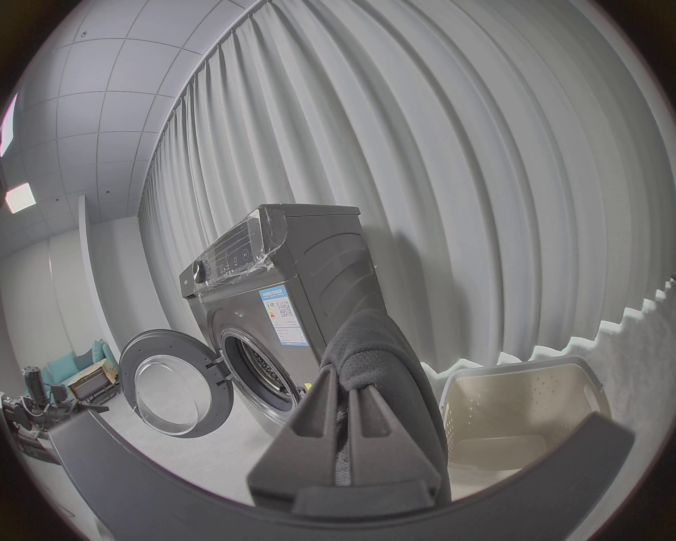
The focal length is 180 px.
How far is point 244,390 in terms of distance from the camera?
575 millimetres

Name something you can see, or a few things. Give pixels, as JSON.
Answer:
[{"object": "black garment", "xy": [384, 352]}, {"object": "cream laundry basket", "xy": [514, 415]}]

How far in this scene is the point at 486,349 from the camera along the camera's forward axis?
643mm

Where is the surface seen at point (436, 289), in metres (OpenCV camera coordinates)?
(0.396, 0.081, 0.684)

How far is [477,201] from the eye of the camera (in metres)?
0.523

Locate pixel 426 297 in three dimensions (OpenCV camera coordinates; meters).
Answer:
(0.358, 0.112, 0.702)

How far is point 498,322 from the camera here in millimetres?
595

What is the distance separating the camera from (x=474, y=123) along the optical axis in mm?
446

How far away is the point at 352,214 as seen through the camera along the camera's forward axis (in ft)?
1.803

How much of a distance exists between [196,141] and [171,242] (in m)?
1.207

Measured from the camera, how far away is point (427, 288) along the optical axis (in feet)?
2.216

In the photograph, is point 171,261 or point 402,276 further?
point 171,261

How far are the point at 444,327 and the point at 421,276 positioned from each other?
0.262 meters

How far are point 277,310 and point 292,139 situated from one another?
83.9 cm

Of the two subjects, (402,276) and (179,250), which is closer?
(402,276)

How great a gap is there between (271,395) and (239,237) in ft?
1.875

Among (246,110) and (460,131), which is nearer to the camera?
(460,131)

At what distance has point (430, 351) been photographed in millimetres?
761
